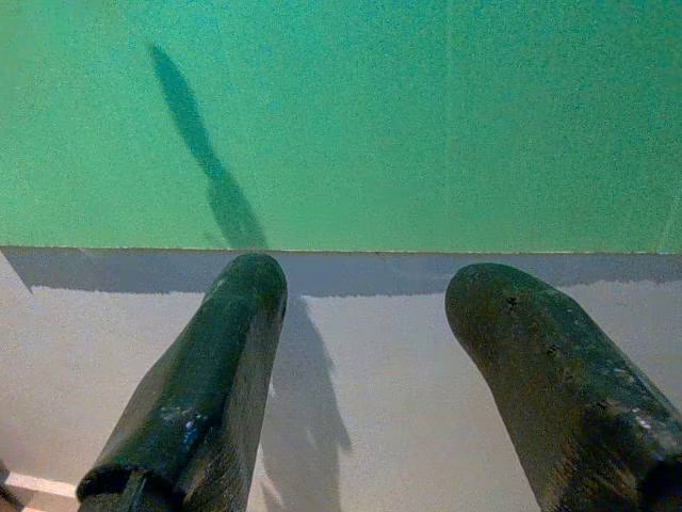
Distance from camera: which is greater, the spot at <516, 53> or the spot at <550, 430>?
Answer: The spot at <516, 53> is further away.
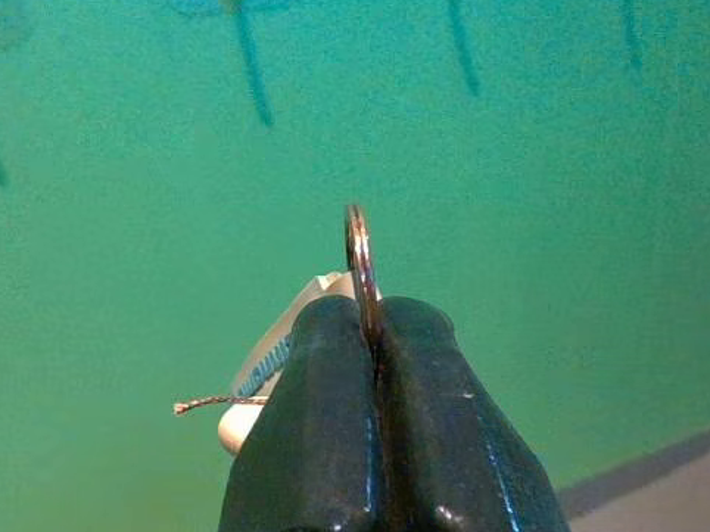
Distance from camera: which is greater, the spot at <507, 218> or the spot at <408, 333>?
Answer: The spot at <507, 218> is further away.
